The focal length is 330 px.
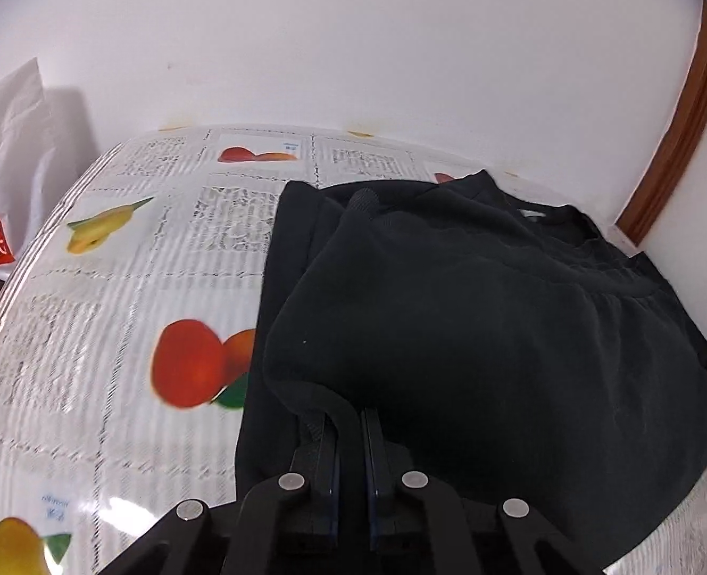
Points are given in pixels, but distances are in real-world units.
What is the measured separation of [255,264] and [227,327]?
0.053 metres

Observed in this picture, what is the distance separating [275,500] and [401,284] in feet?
0.437

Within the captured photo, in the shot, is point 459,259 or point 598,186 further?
point 598,186

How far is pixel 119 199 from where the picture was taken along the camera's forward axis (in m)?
0.228

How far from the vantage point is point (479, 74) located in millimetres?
345

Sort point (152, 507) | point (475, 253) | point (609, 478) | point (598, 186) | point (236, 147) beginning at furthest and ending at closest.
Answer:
point (598, 186), point (236, 147), point (475, 253), point (609, 478), point (152, 507)

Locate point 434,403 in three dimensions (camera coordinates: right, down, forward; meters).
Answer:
(0.036, 0.050, 0.135)

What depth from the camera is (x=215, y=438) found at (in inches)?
4.94

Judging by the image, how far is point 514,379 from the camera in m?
0.152

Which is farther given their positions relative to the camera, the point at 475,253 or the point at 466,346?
the point at 475,253

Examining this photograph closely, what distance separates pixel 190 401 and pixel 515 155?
0.509 meters

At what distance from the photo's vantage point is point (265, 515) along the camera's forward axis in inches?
2.14

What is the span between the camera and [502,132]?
0.406 meters

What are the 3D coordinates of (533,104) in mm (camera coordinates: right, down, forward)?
(260, -279, 372)

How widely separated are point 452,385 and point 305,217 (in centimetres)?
13.1

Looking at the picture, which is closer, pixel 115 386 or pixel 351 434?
pixel 351 434

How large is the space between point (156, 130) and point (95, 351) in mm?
339

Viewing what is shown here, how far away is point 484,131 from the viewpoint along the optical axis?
0.406 metres

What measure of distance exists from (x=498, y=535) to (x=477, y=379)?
9.9 centimetres

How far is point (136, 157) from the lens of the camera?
28.1 centimetres

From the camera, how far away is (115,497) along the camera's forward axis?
91 millimetres

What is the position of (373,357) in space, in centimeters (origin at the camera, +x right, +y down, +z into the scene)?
(0.9, 3.0, 13.7)

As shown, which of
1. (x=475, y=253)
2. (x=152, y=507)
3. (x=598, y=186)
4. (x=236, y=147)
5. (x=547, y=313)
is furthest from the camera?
(x=598, y=186)
